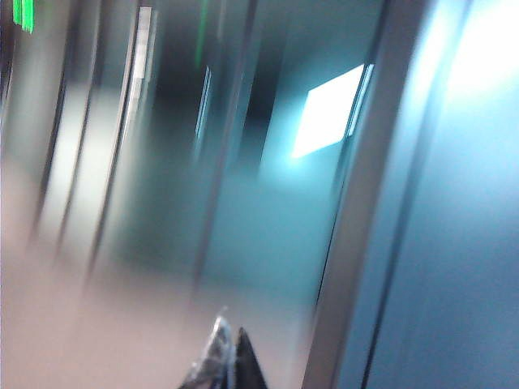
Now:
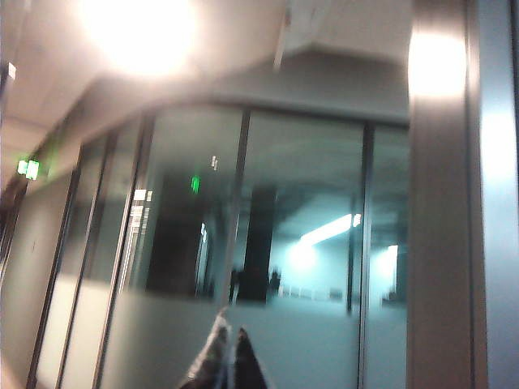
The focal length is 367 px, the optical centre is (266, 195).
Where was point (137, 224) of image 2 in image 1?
[142, 66]
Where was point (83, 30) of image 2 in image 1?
out of view
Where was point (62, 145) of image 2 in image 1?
out of view
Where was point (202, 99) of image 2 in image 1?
out of view
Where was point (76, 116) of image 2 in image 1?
out of view
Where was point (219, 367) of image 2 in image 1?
on the gripper
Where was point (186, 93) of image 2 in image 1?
out of view
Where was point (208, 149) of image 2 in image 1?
out of view
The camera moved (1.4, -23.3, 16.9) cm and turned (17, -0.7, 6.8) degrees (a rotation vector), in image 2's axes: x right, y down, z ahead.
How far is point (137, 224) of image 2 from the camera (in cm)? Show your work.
Same point in image 1: (142, 66)
Lens distortion: small
Corrected for the turn = (142, 66) rotated by (-17, 0.7, -6.8) degrees = (146, 194)
Disparity in y = 194 − 224 = -30 px
Pixels from centre = 194 − 195 = -1 px
Depth = (focal length × move down − pixels from centre × move ahead) ÷ disparity = (367 × (-23.3) − (-1) × 16.9) ÷ (-30) = (-8551.1 − (-16.9)) ÷ (-30) = -8534.2 ÷ (-30) = 284.5 cm
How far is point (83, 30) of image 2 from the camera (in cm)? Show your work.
Same point in image 1: out of view, so can't triangulate
Depth ≈ 187.6 cm
